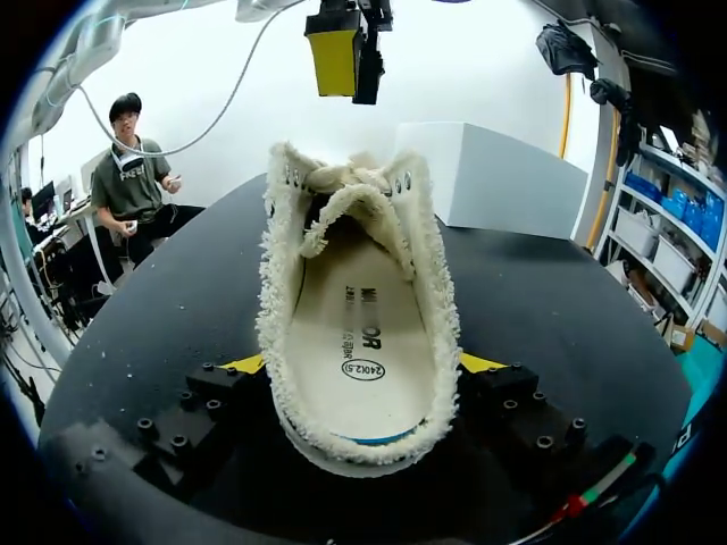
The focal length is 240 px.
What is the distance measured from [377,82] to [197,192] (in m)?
1.776

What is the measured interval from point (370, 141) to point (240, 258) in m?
1.307

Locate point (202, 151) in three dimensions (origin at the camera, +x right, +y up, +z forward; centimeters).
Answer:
(-111.0, 81.5, 121.4)

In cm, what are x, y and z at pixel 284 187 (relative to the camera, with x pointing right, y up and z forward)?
(-3.4, 3.5, 9.4)

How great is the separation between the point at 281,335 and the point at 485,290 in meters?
0.175

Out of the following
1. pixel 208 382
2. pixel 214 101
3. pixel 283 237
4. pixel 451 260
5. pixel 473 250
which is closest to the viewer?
pixel 208 382

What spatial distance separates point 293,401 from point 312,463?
44 mm

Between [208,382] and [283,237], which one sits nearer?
[208,382]

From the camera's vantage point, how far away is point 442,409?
65 millimetres

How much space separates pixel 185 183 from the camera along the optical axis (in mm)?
1317

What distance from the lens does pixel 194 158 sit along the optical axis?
1.228 m

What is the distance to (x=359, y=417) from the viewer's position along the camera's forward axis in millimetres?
68

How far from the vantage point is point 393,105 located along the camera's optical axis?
111.8cm

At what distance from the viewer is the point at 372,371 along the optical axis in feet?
0.282

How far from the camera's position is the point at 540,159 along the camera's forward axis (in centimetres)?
24.9

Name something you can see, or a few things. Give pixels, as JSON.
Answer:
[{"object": "shoe", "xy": [358, 283]}]

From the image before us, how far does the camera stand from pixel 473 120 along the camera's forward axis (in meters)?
1.115

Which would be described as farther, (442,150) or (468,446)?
(442,150)
